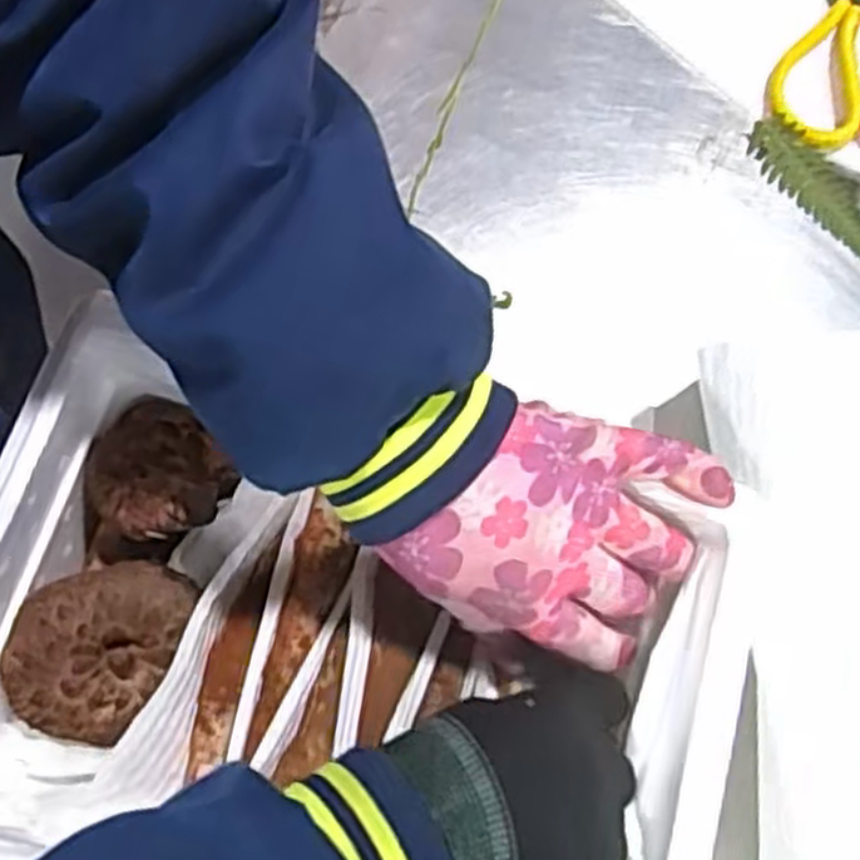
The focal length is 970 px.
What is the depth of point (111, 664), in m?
0.396
